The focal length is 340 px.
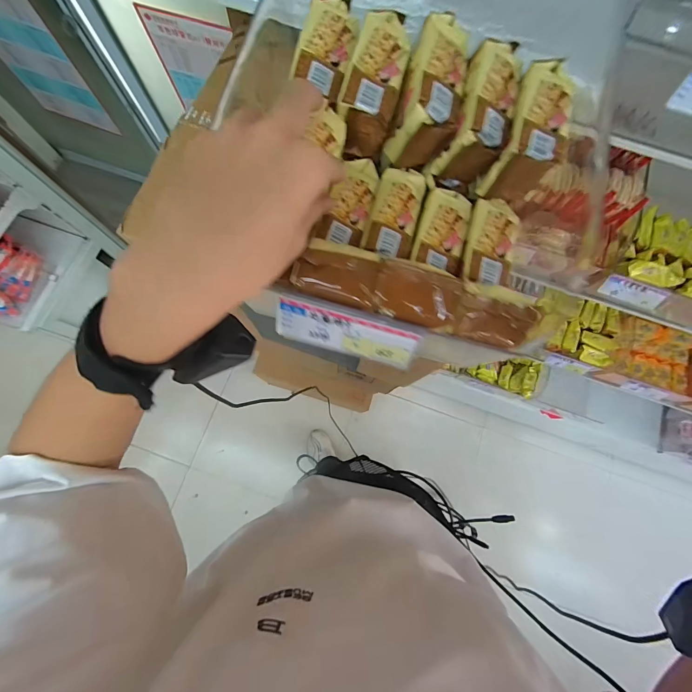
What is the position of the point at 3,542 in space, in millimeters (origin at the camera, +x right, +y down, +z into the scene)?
(-196, 112, 195)

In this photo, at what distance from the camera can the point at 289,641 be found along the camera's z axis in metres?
0.204

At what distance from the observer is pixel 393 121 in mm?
287

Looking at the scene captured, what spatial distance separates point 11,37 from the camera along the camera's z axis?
3.838ft

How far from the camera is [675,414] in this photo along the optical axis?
3.770 ft

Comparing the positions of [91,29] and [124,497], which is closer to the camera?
[124,497]

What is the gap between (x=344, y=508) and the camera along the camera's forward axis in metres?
0.441

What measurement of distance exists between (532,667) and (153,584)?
26.6 cm

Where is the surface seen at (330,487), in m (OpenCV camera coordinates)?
(-0.026, 0.235, 0.568)

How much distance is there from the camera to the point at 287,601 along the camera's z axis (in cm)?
24.0

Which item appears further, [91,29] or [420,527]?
[91,29]

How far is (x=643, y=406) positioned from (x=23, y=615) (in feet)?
4.985

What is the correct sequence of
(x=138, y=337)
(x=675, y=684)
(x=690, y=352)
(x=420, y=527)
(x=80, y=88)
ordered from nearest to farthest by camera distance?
(x=138, y=337)
(x=675, y=684)
(x=420, y=527)
(x=690, y=352)
(x=80, y=88)

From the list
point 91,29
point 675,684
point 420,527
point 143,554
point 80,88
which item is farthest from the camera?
point 80,88

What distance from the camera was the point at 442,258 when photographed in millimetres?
299

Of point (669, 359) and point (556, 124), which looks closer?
point (556, 124)

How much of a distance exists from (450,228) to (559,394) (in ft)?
4.294

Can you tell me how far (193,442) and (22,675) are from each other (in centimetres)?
146.9

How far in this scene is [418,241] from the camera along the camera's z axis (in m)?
0.295

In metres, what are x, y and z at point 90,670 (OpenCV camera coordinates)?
(-0.121, 0.154, 0.162)

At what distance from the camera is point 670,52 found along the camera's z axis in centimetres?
53.5

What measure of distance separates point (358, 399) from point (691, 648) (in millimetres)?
1030

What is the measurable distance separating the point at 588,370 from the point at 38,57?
6.673 feet
